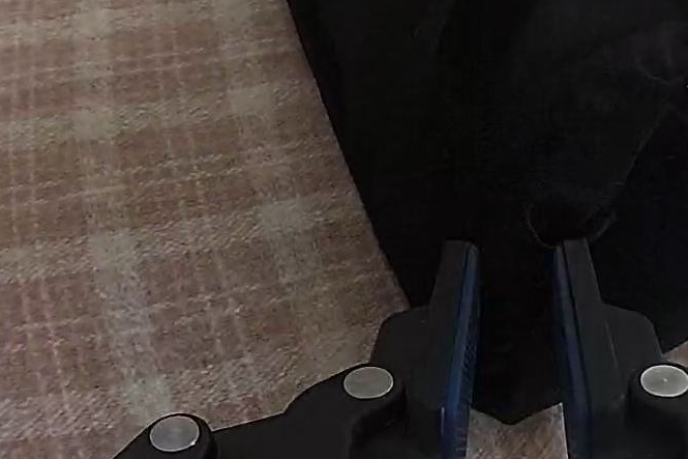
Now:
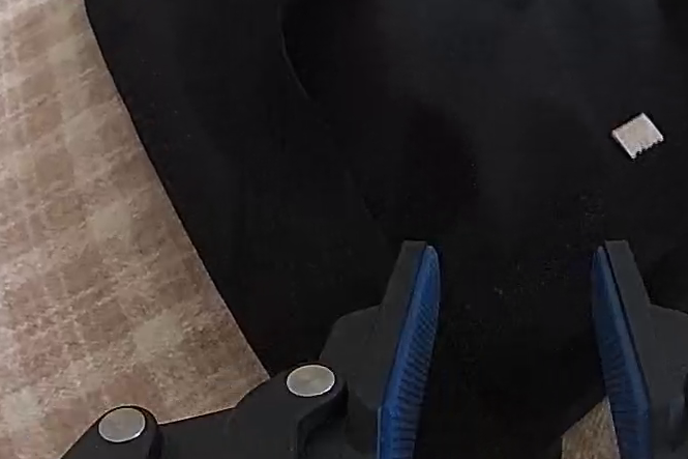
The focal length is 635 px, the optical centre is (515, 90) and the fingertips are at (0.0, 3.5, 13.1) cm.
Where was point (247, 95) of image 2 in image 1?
[426, 37]
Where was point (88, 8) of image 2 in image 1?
out of view
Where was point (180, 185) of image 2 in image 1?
[335, 92]
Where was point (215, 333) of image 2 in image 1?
[346, 228]
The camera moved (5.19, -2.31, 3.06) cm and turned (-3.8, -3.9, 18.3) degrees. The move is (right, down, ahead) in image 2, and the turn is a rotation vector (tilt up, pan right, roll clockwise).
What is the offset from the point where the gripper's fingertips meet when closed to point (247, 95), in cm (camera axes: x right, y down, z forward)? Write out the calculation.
In image 1: (426, 37)
Lens distortion: too large to triangulate
Depth by eye ≈ 16.0 cm
Right of the camera ≈ -7.2 cm
Down from the camera ≈ 0.1 cm
Offset = (right, down, depth) − fingertips = (-7.2, 0.1, 16.0) − (0.0, 3.5, 13.1) = (-7.2, -3.4, 2.9) cm
Between the fingers? no
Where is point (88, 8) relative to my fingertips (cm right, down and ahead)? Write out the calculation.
In image 1: out of view, so can't triangulate
Depth by eye ≈ 18.7 cm
Right of the camera ≈ -15.2 cm
Down from the camera ≈ -2.9 cm
Offset = (right, down, depth) − fingertips = (-15.2, -2.9, 18.7) − (0.0, 3.5, 13.1) = (-15.2, -6.4, 5.6) cm
Between the fingers? no
